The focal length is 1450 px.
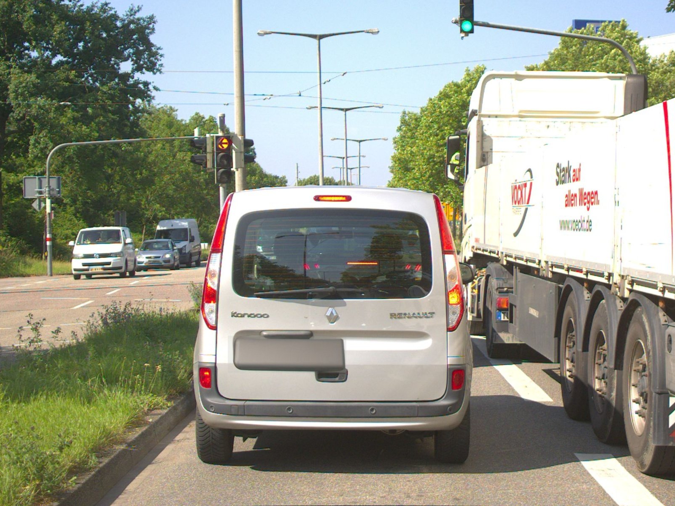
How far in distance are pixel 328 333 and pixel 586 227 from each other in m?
2.77

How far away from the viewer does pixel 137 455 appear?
359 inches

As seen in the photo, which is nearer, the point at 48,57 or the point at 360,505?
the point at 360,505

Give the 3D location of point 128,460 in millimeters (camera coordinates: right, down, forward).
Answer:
(-1268, 1249, 8772)

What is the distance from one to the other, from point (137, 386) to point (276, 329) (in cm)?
353

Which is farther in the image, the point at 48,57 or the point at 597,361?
the point at 48,57

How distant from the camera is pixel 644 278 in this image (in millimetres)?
8711

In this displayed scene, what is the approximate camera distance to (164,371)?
11.8 metres

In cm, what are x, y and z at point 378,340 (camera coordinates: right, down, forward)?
(25, 53, 876)

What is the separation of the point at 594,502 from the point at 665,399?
73 centimetres

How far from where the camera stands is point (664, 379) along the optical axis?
8.44 m

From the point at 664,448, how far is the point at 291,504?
2.25 metres

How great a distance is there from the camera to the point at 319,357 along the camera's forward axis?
346 inches

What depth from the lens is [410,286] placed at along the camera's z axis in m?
8.83

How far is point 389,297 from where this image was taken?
28.9 ft

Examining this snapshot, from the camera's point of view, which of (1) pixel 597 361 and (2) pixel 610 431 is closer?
(2) pixel 610 431

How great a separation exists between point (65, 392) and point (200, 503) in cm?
287

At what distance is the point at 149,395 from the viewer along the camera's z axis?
11.1 m

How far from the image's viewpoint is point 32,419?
9293mm

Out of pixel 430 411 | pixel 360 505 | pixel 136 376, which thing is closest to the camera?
pixel 360 505

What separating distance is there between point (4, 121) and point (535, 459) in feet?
231

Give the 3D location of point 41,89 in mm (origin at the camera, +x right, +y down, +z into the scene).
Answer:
(-14574, -8012, 71481)

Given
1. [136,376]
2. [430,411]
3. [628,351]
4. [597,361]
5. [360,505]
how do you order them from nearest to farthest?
[360,505], [430,411], [628,351], [597,361], [136,376]
